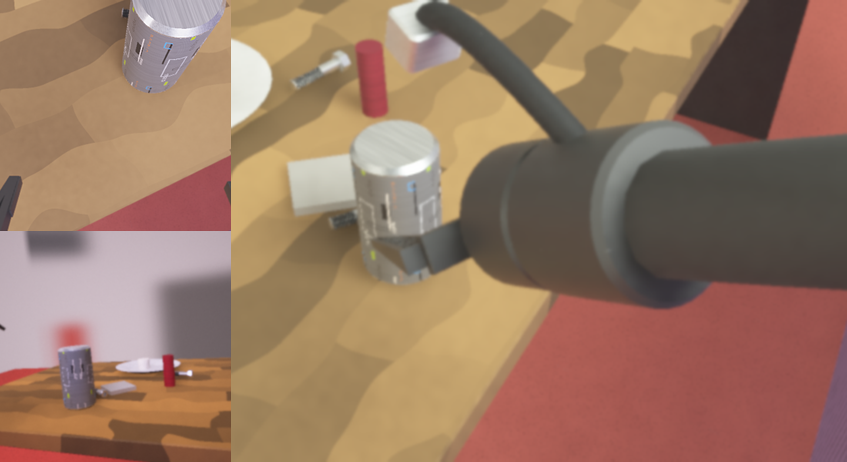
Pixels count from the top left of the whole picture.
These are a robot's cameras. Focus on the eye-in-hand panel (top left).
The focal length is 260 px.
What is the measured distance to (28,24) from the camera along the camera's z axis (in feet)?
1.02

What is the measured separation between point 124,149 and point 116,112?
1.65 inches

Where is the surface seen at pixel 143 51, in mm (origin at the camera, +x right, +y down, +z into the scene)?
(22, -52, 213)

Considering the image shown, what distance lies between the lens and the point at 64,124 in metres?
0.28

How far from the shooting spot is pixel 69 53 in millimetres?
304

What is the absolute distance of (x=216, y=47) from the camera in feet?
1.02

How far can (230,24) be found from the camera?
1.052ft

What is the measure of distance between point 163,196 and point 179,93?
2.745 feet

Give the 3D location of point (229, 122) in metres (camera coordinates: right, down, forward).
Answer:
(0.122, 0.008, 0.290)

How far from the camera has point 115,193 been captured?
0.27 m

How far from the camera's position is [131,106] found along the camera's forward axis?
290mm

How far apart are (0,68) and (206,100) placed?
236 mm

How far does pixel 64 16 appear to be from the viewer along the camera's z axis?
0.32 meters

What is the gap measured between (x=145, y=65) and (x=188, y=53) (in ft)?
0.13
